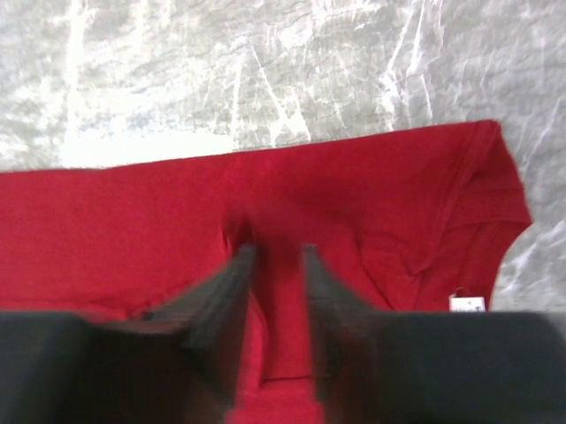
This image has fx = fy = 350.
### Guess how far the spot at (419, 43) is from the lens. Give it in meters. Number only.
0.205

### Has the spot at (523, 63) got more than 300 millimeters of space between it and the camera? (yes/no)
no

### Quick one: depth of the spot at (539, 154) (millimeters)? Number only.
212

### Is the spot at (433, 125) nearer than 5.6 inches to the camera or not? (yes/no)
no

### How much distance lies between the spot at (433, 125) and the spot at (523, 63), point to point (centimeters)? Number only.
6.2

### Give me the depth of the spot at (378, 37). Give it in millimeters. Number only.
207

